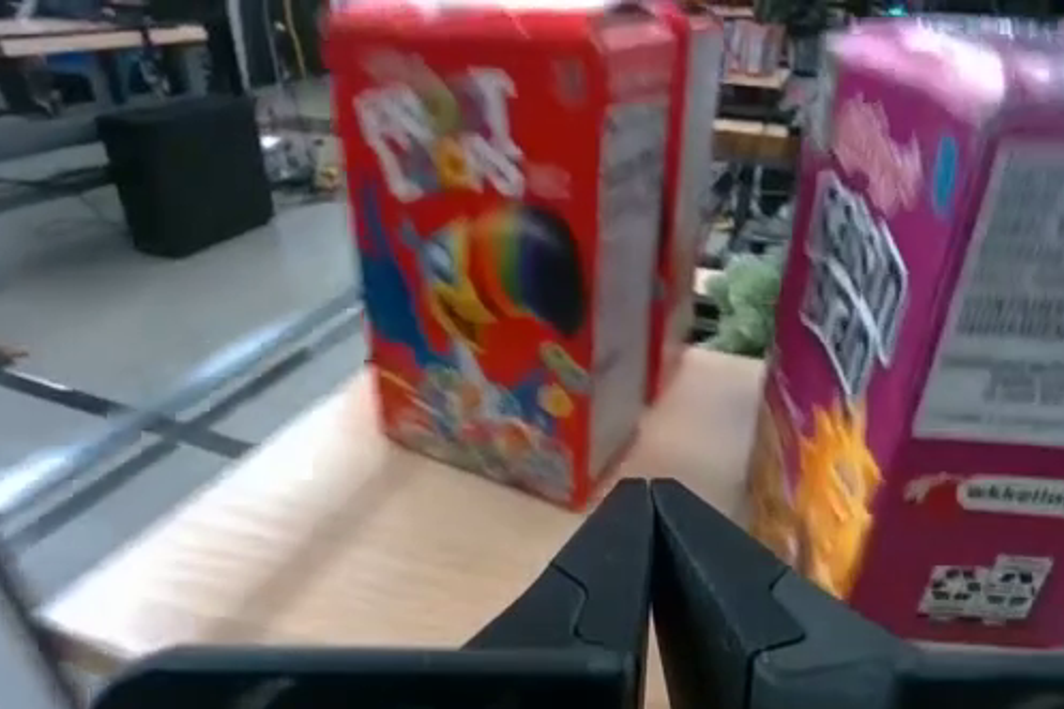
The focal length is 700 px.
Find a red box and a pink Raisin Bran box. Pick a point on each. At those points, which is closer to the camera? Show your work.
Red box: at (504, 97), depth ≈ 14.8 cm
Pink Raisin Bran box: at (1026, 298), depth ≈ 10.4 cm
Comparison: 10.4 < 14.8
Closer: pink Raisin Bran box
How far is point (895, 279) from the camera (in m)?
0.116
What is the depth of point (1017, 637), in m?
0.134
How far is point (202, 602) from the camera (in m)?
0.164
